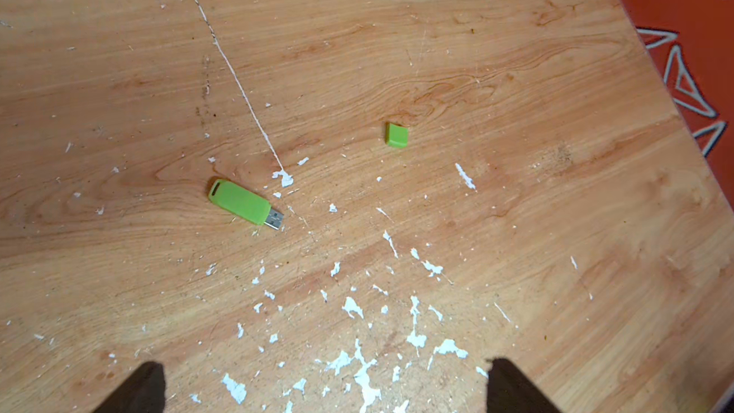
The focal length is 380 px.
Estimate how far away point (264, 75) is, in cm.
31.3
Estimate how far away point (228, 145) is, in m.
0.29
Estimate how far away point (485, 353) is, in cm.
31.3
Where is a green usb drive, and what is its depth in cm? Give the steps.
Position in the image: (232, 197)
Endpoints: (211, 187), (281, 222)
Apparent size = √((281 − 211)² + (222 − 187)²) = 78 px
Real size ≈ 5.6 cm
Depth = focal length × real size / apparent size = 380 × 5.6 / 78 = 27.3 cm
